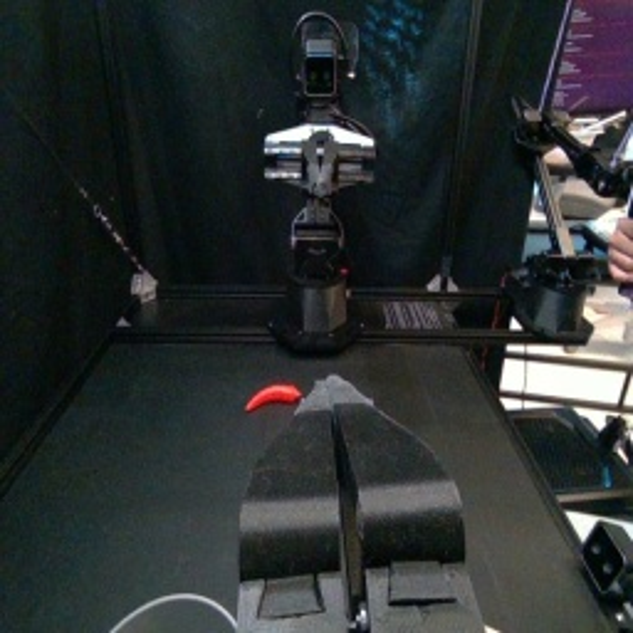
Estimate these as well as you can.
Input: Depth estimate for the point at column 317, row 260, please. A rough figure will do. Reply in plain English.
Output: Close to 73 centimeters.
